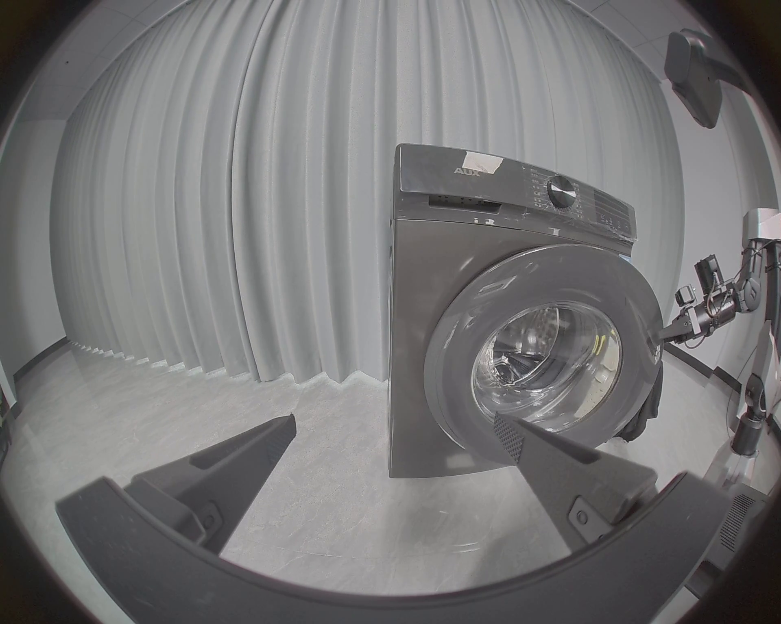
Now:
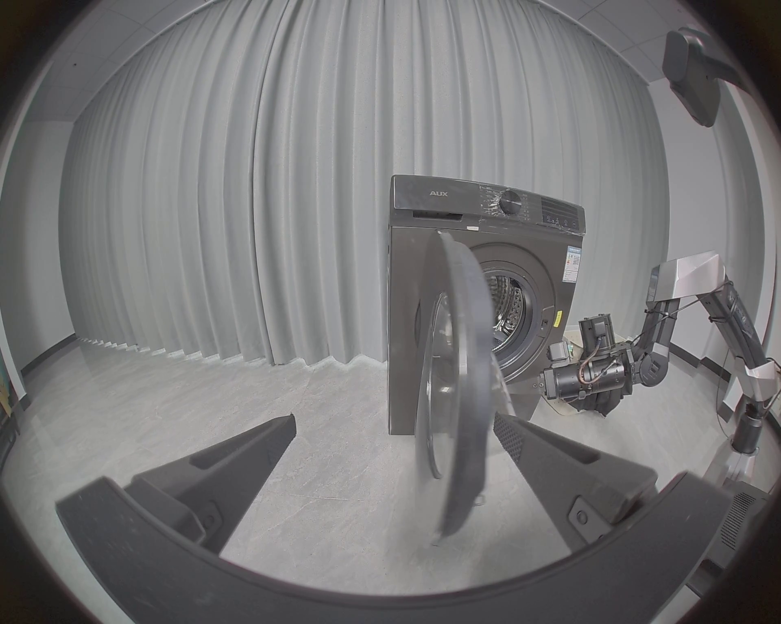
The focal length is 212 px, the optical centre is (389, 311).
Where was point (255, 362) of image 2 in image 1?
[239, 377]
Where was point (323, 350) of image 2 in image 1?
[315, 367]
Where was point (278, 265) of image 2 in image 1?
[261, 269]
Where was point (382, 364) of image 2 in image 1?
[383, 383]
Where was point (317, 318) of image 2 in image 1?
[307, 331]
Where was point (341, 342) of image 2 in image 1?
[334, 359]
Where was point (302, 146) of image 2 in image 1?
[289, 130]
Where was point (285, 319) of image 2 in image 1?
[271, 331]
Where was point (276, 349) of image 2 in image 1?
[261, 364]
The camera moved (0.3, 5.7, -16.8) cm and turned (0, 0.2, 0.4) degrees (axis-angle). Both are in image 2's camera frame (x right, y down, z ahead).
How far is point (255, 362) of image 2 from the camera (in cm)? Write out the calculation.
Same point in image 1: (239, 377)
Lens distortion: too large to triangulate
Estimated depth ≈ 117.3 cm
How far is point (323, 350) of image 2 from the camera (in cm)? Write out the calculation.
Same point in image 1: (315, 367)
Lens distortion: small
Without the rotation = (315, 367) rotated by (0, -0.2, -0.4) degrees = (315, 368)
Shift in y = 368 - 350 = 18 px
Pixels from centre = 368 - 311 = 57 px
Depth = (focal length · move down - pixels from centre · move ahead) / shift = (212 · 5.7 - 57 · (-16.8)) / 18 = (1208.4 - (-957.6)) / 18 = 2166 / 18 = 120.3 cm
